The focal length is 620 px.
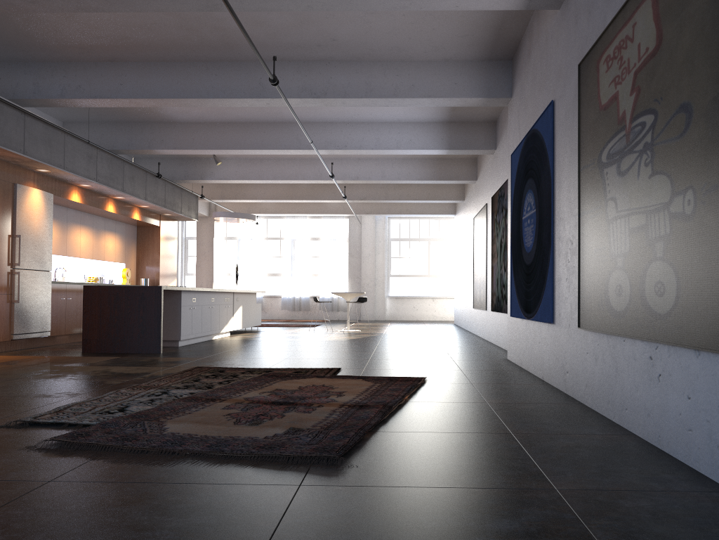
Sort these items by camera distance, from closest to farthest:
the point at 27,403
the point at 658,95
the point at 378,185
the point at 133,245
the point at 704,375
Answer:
1. the point at 704,375
2. the point at 658,95
3. the point at 27,403
4. the point at 133,245
5. the point at 378,185

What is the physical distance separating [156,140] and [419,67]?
18.1ft

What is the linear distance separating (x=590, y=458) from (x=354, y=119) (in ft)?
29.0

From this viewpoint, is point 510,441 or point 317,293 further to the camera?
point 317,293

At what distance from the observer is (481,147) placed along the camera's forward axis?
11.1 m

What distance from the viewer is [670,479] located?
2817 millimetres

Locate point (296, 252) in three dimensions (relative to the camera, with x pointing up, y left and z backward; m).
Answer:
(1.15, 3.25, -22.64)

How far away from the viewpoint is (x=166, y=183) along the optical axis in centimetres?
1356

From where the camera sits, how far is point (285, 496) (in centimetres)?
254

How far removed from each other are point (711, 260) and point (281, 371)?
15.5 ft

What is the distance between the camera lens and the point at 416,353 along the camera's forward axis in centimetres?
918

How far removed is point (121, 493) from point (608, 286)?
322 centimetres

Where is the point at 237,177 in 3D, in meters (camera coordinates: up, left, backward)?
(2.42, 3.38, -14.18)

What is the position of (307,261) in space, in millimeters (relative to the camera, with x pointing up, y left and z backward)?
(812, 2836, -22574)

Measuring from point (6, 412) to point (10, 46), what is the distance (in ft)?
18.7

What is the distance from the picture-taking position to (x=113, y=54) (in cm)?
814

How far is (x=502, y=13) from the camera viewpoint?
689cm

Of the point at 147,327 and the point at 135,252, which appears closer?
the point at 147,327

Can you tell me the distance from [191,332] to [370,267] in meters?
12.3

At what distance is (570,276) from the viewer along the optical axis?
5265 millimetres

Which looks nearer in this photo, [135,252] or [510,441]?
[510,441]

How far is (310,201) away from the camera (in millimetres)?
17226

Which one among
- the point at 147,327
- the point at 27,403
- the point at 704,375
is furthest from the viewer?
the point at 147,327
